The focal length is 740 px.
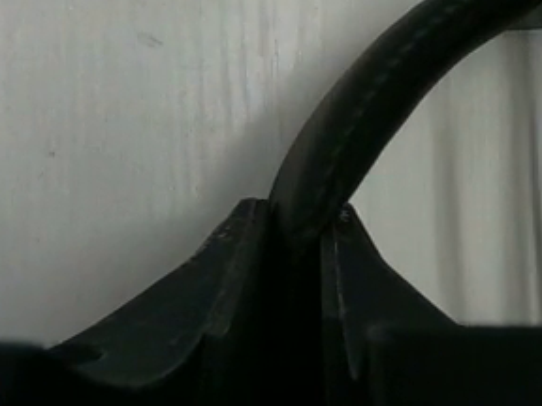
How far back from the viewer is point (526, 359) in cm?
3.4

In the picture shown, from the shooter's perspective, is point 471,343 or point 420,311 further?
point 420,311

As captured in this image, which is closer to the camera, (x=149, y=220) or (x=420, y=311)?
(x=420, y=311)

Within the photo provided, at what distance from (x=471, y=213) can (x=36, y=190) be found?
9.6 cm

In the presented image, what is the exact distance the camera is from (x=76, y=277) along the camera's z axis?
5.66 inches

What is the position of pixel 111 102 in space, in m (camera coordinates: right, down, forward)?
(-0.031, -0.020, 0.145)

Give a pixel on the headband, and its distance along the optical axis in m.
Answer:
(364,83), 0.125 m

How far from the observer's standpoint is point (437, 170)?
16.8 cm

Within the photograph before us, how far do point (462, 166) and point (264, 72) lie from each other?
0.171 feet

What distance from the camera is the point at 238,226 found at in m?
0.13

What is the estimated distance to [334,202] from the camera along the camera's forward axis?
12.0cm

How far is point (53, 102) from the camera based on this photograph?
0.466 feet

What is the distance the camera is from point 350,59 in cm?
16.1

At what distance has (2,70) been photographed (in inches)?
5.48

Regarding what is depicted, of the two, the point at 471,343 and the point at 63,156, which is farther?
the point at 63,156

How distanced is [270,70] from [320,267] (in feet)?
0.18

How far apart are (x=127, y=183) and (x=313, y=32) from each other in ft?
0.17

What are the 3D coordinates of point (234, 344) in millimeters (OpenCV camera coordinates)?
(-5, 18, 96)
